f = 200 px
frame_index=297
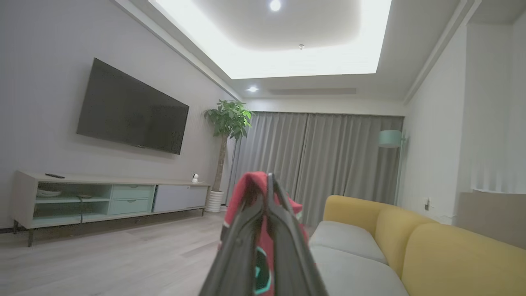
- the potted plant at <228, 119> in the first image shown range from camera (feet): 11.2
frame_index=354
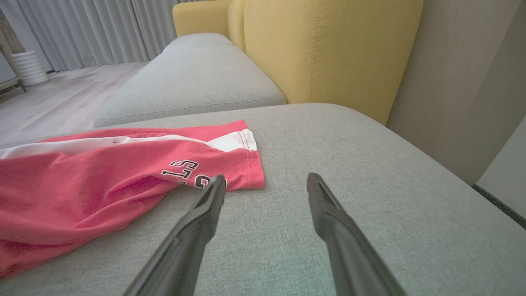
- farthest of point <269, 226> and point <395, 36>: point <395, 36>
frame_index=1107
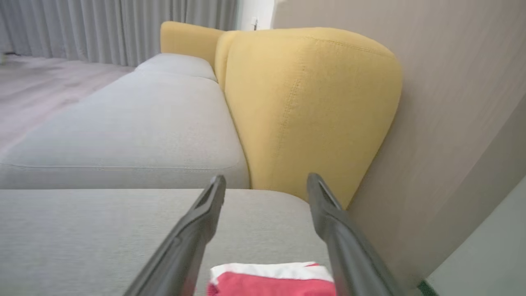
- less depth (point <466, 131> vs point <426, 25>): point <466, 131>
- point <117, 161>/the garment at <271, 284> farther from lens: point <117, 161>
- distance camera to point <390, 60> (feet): 1.4
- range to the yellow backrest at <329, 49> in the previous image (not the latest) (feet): 1.6
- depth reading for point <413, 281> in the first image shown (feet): 3.4
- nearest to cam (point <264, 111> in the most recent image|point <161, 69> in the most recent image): point <264, 111> in the most recent image
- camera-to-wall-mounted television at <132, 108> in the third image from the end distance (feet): 7.2
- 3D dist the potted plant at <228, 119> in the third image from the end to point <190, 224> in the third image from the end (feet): 5.8
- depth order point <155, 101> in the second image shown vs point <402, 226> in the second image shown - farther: point <155, 101> in the second image shown
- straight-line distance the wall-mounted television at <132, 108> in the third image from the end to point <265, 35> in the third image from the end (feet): 6.0
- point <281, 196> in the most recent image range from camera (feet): 1.4
